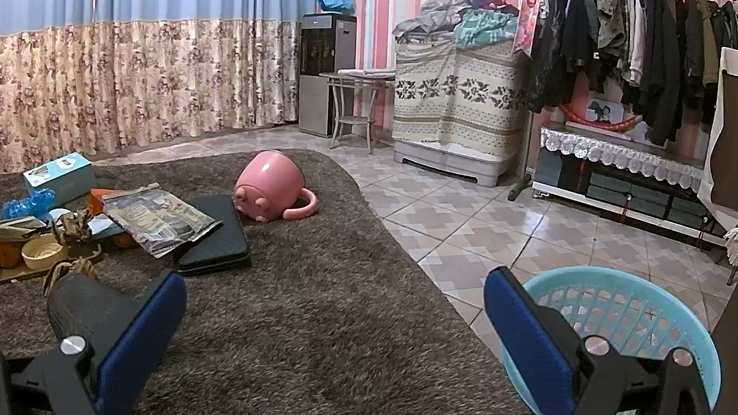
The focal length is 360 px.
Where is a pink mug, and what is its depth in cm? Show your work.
Position in the image: (268, 187)
Edges: (235, 189), (304, 183)
Size in pixels = sqrt((304 - 235)^2 + (189 - 183)^2) = 69 px
Real size: about 8.6 cm
Depth = focal length * real size / size in pixels = 360 * 8.6 / 69 = 44.9 cm
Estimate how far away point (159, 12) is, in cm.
220.2
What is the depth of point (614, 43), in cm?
129.3
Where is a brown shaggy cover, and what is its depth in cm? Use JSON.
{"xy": [320, 396], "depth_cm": 20.3}
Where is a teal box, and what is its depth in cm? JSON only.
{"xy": [69, 176], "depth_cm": 43.3}
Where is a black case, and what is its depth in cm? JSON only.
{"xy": [226, 248], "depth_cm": 34.4}
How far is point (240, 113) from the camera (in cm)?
292.2
